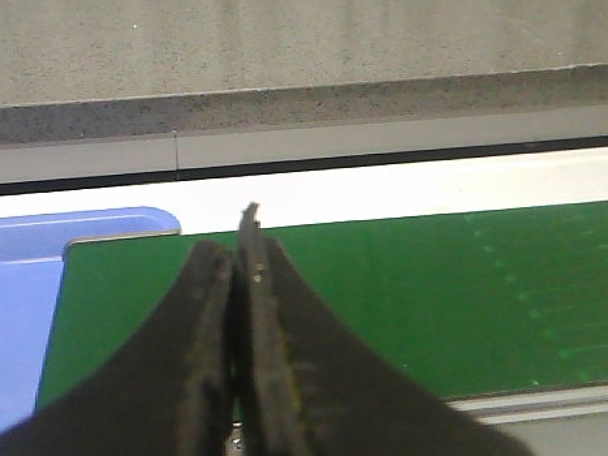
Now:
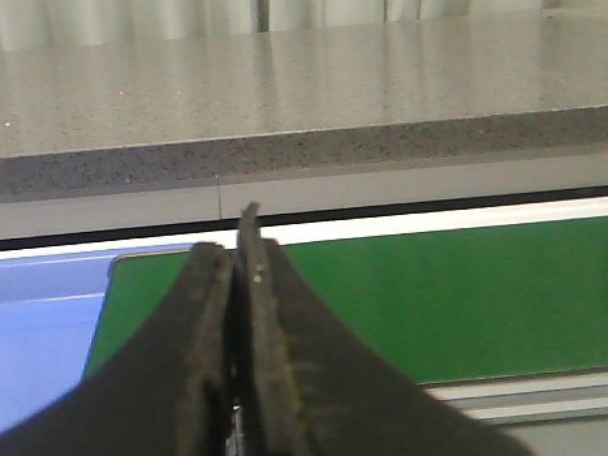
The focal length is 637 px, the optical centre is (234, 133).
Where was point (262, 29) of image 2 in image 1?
out of view
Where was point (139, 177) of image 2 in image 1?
[94, 131]
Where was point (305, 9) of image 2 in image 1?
out of view
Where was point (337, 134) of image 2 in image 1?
[297, 92]
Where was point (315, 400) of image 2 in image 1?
on the gripper
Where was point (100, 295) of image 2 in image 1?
[54, 264]
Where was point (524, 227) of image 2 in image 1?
[470, 216]
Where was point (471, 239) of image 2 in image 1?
[420, 229]
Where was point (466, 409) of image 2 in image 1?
hidden
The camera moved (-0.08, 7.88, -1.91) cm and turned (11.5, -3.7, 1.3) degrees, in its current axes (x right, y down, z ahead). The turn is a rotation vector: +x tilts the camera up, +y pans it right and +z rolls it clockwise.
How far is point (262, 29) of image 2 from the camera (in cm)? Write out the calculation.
In image 1: out of view, so can't triangulate
Depth by eye ≈ 124.4 cm
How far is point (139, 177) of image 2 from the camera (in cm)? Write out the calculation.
In image 1: (94, 131)
Lens distortion: small
Corrected for the turn = (94, 131) rotated by (-11.5, 3.7, -1.3) degrees = (136, 263)
Shift in y = 263 − 177 = 86 px
Pixels from centre = 263 − 133 = 130 px
Depth = (focal length × move down − pixels from centre × move ahead) / shift = (637 × 7.88 − 130 × (-1.91)) / 86 = (5019.56 − (-248.3)) / 86 = 5267.86 / 86 = 61.3 cm
